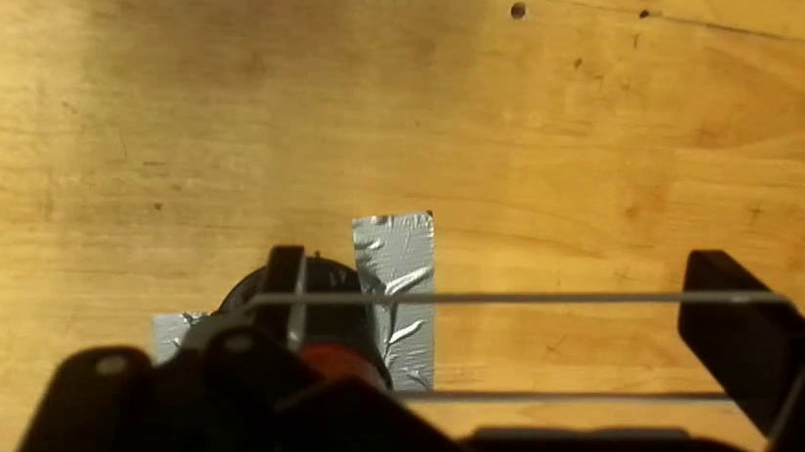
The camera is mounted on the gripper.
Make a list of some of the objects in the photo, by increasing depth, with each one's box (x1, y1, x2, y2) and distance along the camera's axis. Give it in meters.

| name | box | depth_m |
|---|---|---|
| black round object | [218, 256, 392, 388] | 0.391 |
| silver duct tape | [152, 312, 208, 364] | 0.406 |
| silver duct tape | [352, 211, 435, 392] | 0.423 |

